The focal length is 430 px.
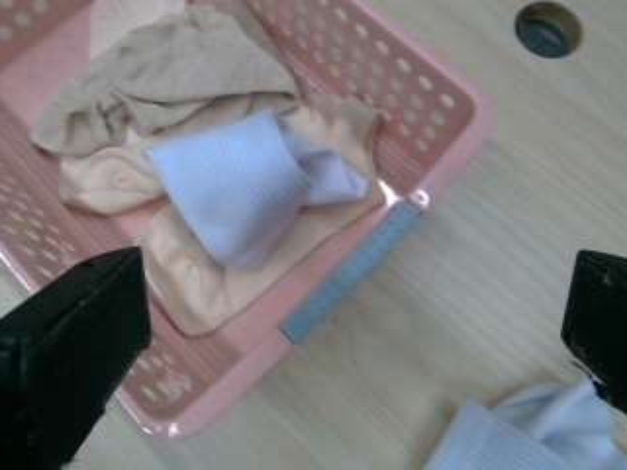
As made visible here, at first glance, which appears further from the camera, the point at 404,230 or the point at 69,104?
the point at 69,104

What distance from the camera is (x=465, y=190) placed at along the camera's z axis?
0.911 ft

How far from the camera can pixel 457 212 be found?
0.899ft

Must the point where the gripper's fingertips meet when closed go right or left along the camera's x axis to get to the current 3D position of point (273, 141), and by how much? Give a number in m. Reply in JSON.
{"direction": "left", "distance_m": 0.029}

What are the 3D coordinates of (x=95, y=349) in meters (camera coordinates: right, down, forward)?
(-0.036, 0.019, 0.069)

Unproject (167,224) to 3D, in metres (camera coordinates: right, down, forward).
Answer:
(-0.090, -0.007, 0.263)

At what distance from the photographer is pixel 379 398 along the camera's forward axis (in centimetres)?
24.7

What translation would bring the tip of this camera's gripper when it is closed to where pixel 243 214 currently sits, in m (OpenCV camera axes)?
(-0.045, -0.017, 0.107)

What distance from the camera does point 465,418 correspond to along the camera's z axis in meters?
0.225

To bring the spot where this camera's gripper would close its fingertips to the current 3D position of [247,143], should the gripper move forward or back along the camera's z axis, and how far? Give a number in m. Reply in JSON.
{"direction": "forward", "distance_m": 0.101}

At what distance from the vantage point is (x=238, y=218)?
0.727ft

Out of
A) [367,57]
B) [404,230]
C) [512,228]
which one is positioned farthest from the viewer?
[512,228]

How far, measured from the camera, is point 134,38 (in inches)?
11.11

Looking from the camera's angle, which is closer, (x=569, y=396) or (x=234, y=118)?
(x=569, y=396)

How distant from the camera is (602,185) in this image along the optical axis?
27.8cm

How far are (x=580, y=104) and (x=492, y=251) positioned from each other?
127mm

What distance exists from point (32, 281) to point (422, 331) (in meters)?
0.204

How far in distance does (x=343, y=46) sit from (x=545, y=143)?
0.153 meters

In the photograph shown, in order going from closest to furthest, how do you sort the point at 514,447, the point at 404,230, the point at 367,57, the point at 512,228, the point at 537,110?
the point at 404,230 < the point at 514,447 < the point at 367,57 < the point at 512,228 < the point at 537,110

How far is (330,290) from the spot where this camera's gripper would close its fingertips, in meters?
0.070

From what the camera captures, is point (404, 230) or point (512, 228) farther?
point (512, 228)

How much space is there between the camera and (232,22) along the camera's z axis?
0.285 meters

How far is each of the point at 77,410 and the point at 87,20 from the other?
0.331m

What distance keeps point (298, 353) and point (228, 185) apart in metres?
0.109

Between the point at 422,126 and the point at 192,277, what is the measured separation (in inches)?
6.41

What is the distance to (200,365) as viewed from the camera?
0.251 m

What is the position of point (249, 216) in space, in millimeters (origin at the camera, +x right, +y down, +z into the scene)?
(-33, -10, 220)
